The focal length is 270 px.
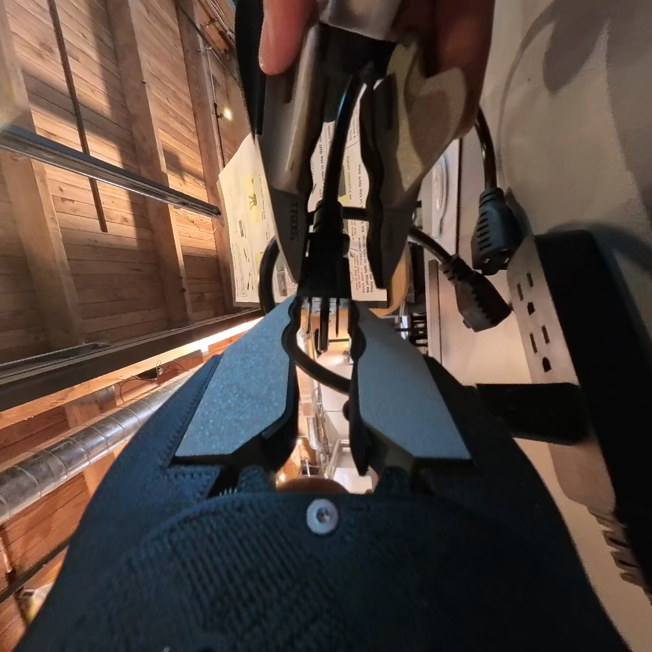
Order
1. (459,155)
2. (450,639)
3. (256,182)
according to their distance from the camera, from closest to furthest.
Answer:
(450,639), (459,155), (256,182)

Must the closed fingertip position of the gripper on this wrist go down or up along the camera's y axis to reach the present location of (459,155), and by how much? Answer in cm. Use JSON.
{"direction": "up", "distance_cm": 18.2}

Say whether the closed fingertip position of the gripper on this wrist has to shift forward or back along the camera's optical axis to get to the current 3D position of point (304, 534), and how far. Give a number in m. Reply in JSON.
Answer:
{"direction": "back", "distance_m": 0.105}

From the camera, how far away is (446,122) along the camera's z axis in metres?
0.095

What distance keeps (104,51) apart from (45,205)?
6.957 ft

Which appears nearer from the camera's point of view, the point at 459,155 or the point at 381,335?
the point at 381,335

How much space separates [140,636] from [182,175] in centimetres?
471.0

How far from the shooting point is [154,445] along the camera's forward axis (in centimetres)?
6.6

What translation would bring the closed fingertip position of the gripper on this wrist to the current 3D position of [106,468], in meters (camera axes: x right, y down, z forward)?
(-1.891, 1.244, 2.208)

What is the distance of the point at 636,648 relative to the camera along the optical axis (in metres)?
0.118

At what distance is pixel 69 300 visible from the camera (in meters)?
2.111

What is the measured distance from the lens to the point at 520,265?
14.5 cm

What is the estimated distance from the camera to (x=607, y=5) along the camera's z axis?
4.34 inches

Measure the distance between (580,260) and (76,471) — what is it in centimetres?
236.1

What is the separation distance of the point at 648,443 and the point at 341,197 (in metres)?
0.344

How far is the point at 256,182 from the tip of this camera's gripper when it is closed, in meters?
0.407

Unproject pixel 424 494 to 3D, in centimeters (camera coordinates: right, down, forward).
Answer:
(2.2, 3.7, 6.0)

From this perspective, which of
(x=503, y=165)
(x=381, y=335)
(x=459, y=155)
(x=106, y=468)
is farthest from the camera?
(x=106, y=468)

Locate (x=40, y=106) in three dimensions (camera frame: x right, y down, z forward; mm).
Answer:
(-2329, -1787, 2230)

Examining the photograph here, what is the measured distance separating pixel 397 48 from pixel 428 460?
0.526 feet

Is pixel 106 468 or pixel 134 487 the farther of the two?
pixel 106 468

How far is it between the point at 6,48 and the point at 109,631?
3.429 m

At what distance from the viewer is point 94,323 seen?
250.8cm

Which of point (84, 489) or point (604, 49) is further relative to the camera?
point (84, 489)

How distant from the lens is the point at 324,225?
0.437ft

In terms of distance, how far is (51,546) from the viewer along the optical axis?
7.136ft

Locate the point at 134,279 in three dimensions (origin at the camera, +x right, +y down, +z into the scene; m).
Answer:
(-2.063, -0.502, 2.943)
